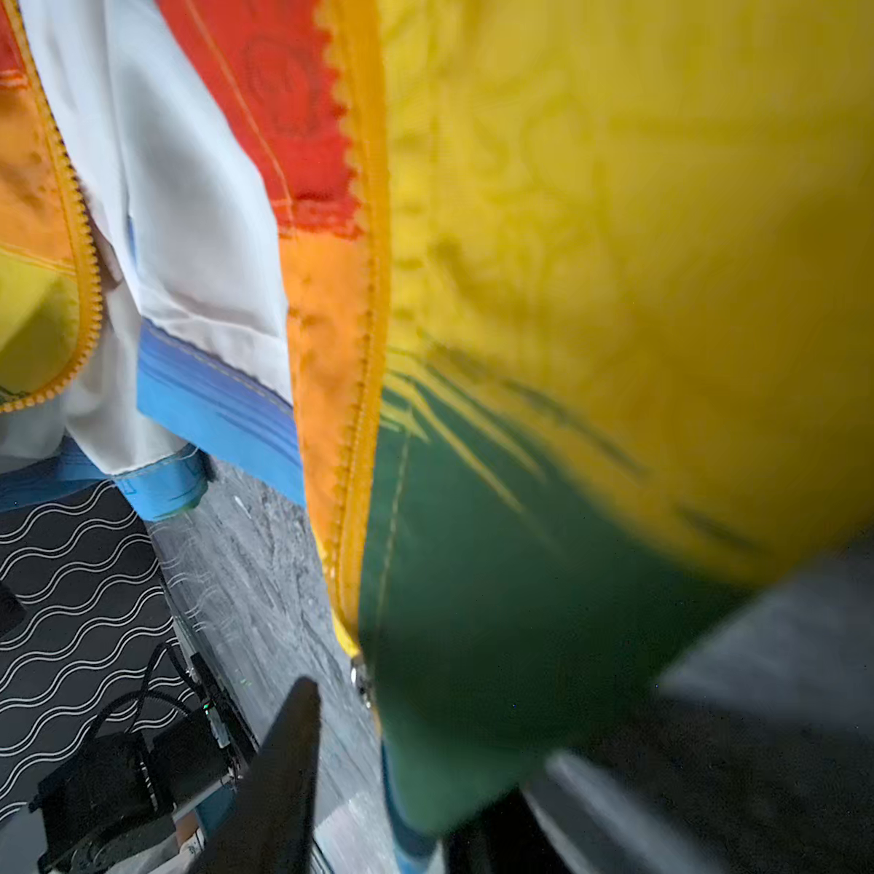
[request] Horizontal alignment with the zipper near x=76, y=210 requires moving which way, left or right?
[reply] Left.
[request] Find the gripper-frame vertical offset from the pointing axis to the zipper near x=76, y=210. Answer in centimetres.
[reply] 7.3 centimetres up.
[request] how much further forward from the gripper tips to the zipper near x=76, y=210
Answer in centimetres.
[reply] 12.3 centimetres.
